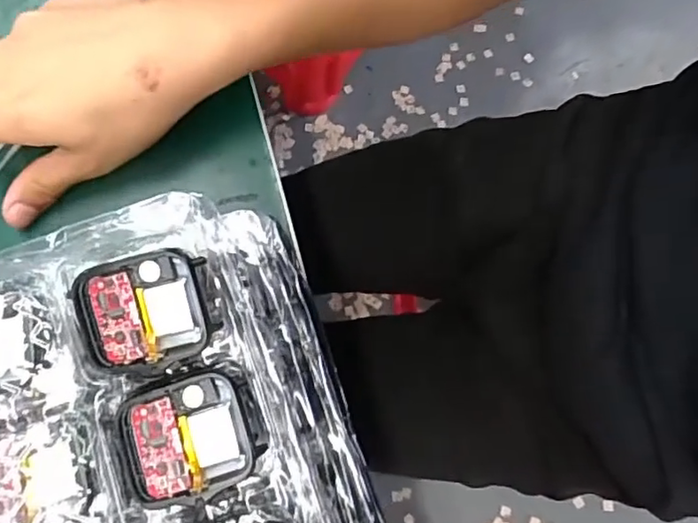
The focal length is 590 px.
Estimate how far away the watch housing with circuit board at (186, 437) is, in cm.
19.8
